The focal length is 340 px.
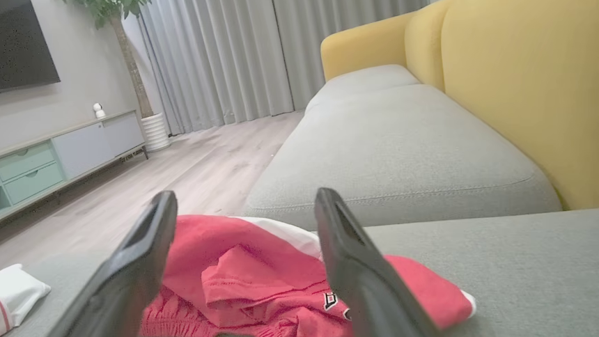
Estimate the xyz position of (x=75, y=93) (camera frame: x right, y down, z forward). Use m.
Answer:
(-2.021, -0.687, 2.825)

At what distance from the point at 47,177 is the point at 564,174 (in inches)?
101.03

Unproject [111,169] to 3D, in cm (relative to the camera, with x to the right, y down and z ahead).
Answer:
(-179.9, 0.8, 305.9)

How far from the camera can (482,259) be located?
36.1cm

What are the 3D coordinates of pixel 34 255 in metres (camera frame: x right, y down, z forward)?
(-1.315, 0.435, 1.503)

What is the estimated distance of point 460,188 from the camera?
623 millimetres

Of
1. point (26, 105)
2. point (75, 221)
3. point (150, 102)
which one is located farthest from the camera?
point (150, 102)

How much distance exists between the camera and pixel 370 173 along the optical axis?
70.0cm

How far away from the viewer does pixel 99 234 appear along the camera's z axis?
158.9 cm

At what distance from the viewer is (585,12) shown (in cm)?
53.0

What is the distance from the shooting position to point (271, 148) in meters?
2.528

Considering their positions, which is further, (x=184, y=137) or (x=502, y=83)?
(x=184, y=137)

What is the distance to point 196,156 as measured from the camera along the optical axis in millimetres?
2836

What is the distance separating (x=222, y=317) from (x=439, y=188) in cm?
46.6

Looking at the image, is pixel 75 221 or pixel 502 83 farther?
pixel 75 221

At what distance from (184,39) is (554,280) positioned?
4215mm

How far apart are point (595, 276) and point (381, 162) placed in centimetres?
43.4

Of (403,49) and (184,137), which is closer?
(403,49)

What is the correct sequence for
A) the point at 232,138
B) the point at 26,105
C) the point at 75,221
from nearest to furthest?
the point at 75,221, the point at 26,105, the point at 232,138

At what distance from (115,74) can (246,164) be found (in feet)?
7.078

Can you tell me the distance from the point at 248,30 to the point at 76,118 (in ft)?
6.664

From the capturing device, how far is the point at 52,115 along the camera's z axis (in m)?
2.560

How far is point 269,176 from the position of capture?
2.682ft
